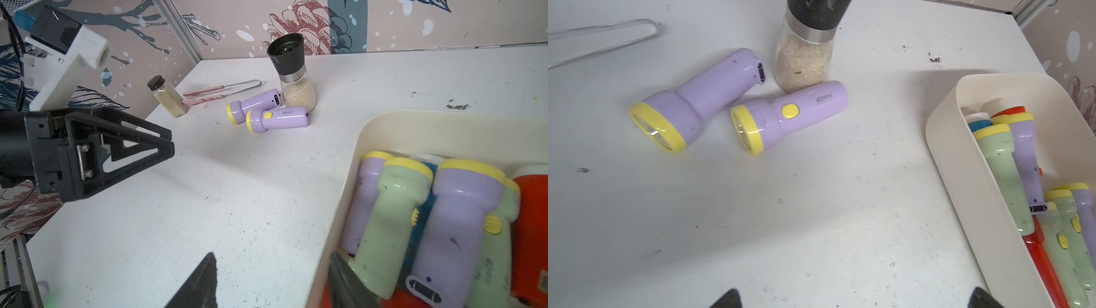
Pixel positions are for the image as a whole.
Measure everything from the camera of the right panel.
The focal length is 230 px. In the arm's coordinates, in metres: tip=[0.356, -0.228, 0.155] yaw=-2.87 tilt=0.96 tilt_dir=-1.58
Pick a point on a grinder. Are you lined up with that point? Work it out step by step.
Grinder: pixel (806, 50)
Going straight down, the gripper lands at: (798, 290)
Offset right in the picture ≈ -0.022 m, ignoring height (the point only appears right of the landing spot because of the viewpoint)
Offset up in the picture ≈ 0.201 m
Picture right, in the arm's axes = (cos(yaw), sin(yaw)) = (cos(-2.87), sin(-2.87)) = (-0.963, -0.268)
Picture up, in the arm's axes = (-sin(yaw), cos(yaw)) = (0.268, -0.963)
Move = offset right * picture right + offset up * picture up = -0.022 * (-0.963, -0.268) + 0.201 * (0.268, -0.963) = (0.075, -0.188) m
Goal = tip + move = (0.356, -0.228) + (0.075, -0.188) = (0.431, -0.416) m
Distance to move = sqrt(0.075^2 + (-0.188)^2) = 0.202 m
Lined up (within 0.02 m)? 0.202 >= 0.02, so no
